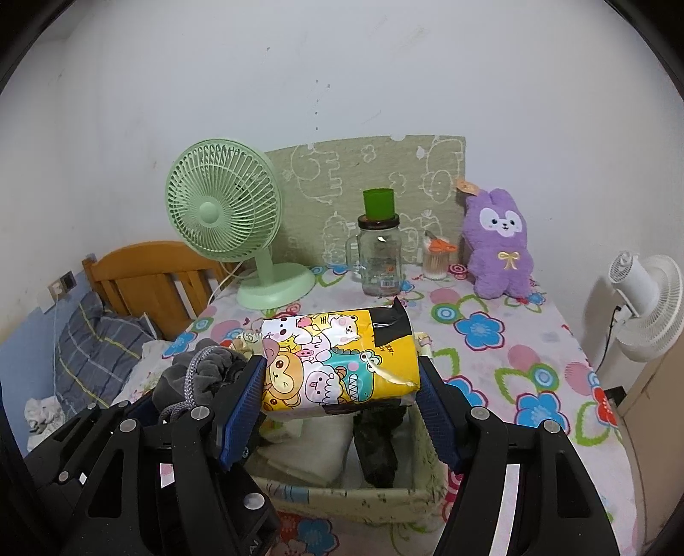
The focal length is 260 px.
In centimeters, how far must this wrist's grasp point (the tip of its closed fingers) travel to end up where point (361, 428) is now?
11.4

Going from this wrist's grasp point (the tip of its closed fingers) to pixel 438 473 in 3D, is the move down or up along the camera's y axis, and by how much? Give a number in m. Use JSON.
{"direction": "down", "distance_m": 0.070}

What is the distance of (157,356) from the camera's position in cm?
53.0

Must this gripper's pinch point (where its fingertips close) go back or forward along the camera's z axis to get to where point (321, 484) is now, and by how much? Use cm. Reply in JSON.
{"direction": "forward", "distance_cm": 5.0}

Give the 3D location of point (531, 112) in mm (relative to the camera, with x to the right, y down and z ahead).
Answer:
(396, -373, 337)

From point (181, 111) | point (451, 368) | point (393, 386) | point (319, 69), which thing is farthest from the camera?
point (181, 111)

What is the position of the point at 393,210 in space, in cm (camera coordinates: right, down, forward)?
(8.6, -13.4, 40.8)

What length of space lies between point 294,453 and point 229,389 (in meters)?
0.15

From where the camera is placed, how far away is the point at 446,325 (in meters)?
0.38

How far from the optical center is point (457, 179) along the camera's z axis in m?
0.46

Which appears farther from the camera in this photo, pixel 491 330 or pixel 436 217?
pixel 436 217

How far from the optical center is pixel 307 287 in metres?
0.52

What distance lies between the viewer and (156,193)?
0.59m

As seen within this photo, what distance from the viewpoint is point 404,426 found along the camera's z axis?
22.8cm

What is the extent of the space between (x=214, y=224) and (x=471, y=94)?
1.747ft

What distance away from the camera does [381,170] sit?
19.22 inches

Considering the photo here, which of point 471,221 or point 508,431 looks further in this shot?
point 471,221

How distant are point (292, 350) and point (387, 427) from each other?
145mm

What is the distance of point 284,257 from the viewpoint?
0.63 metres

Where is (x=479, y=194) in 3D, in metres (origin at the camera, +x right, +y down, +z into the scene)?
(0.274, -0.194, 0.440)

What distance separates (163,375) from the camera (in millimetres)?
115

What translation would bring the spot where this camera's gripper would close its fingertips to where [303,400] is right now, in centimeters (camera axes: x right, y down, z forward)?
(-1.6, 0.8, -2.8)

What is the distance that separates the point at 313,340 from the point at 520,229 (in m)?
0.46

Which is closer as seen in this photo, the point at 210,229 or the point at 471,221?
the point at 210,229

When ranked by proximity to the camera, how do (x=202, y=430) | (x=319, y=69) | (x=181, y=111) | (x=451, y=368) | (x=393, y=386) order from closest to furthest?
(x=202, y=430) < (x=393, y=386) < (x=451, y=368) < (x=319, y=69) < (x=181, y=111)

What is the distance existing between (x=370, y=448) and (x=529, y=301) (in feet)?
1.30

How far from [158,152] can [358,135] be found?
1.799 feet
